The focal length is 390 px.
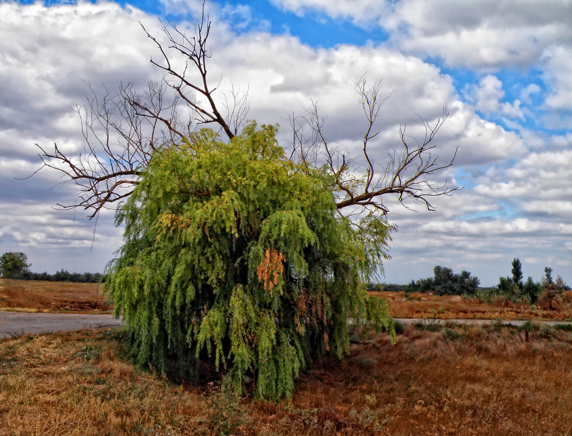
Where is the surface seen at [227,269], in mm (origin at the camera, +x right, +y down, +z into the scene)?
(-1592, 1386, 10578)

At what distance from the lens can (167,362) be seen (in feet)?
36.1

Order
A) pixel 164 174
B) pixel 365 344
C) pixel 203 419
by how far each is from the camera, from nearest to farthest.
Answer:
pixel 203 419
pixel 164 174
pixel 365 344

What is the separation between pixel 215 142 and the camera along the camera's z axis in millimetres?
11383

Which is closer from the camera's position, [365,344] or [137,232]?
[137,232]

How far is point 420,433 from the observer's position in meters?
8.69

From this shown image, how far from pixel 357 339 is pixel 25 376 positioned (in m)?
11.2

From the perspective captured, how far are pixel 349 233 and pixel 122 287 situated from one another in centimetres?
631

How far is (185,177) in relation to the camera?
1066cm

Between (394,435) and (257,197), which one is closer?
(394,435)

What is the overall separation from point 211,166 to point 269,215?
2.01 m

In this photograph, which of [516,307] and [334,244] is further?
[516,307]

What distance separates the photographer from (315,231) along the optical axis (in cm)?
1081

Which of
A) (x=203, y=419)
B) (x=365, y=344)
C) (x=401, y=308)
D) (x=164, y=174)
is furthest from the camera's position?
(x=401, y=308)

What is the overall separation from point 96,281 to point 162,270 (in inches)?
1808

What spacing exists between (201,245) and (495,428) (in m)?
8.11

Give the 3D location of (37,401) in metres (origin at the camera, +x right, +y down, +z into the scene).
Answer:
(-4.90, 3.61, 7.70)

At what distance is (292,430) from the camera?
8.29m

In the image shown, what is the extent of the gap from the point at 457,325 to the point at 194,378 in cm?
1083

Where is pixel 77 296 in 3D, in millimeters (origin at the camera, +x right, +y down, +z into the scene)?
(-17502, 6593, 32938)

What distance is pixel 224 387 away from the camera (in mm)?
9719

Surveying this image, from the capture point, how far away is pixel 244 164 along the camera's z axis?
10.4 m

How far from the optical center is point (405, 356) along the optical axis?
45.4ft
